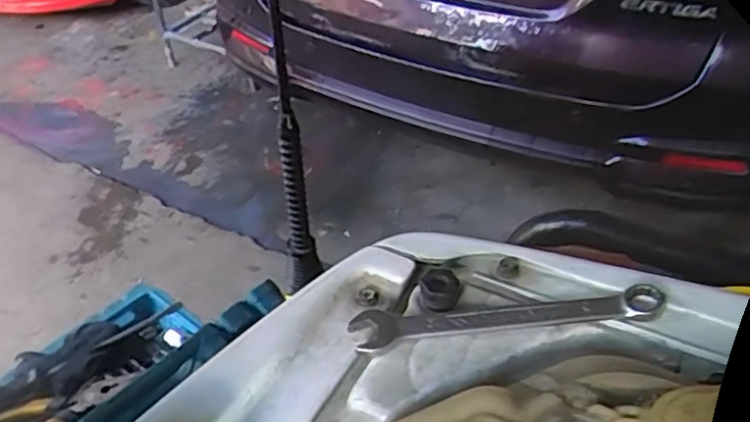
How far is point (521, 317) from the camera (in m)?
0.37
